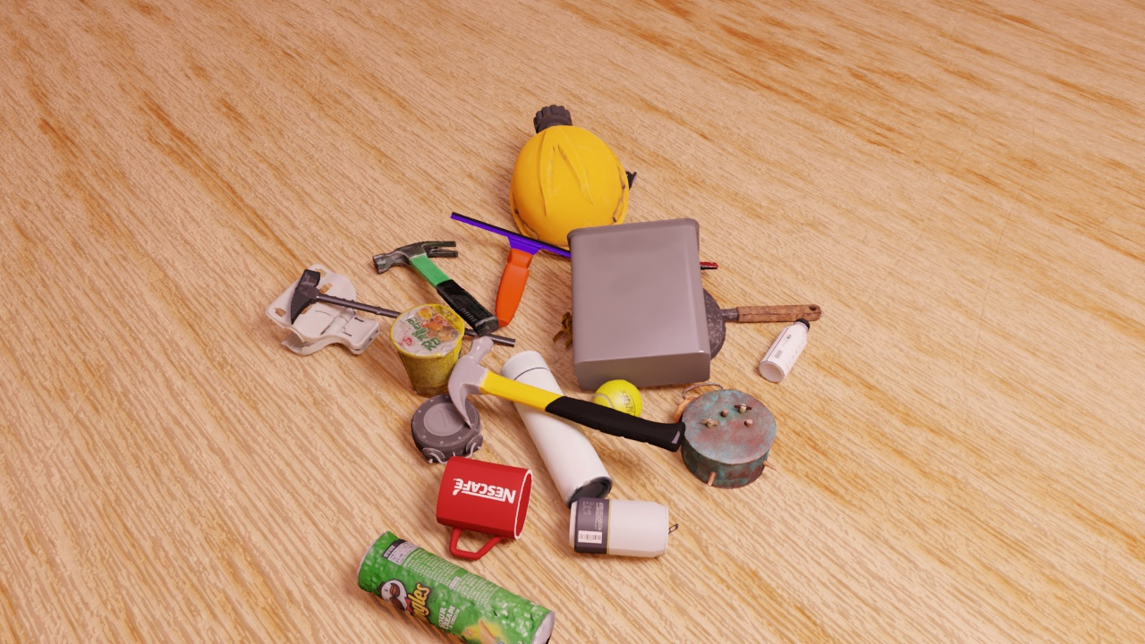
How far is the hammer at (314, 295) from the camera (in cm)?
119.5
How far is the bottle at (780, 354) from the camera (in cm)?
119.2
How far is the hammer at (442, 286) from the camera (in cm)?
122.7
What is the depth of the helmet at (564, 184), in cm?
135.8
